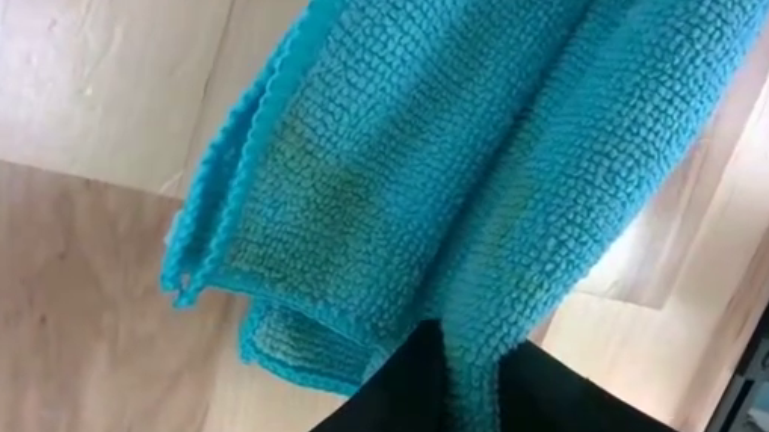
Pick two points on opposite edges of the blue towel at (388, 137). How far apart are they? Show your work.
Physical span: about 7.3 cm
Edge pixels: (261, 71), (604, 250)
Span in pixels = sqrt((604 - 261)^2 + (250 - 71)^2) = 387 px
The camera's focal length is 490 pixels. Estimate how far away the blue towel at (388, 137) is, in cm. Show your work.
Depth = focal length * physical span / span in pixels = 490 * 7.3 / 387 = 9.2 cm
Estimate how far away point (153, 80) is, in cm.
9.0
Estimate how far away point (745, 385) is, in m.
0.196
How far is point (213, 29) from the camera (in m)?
0.091
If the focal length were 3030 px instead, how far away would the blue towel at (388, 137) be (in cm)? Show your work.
Depth = focal length * physical span / span in pixels = 3030 * 7.3 / 387 = 57.2 cm
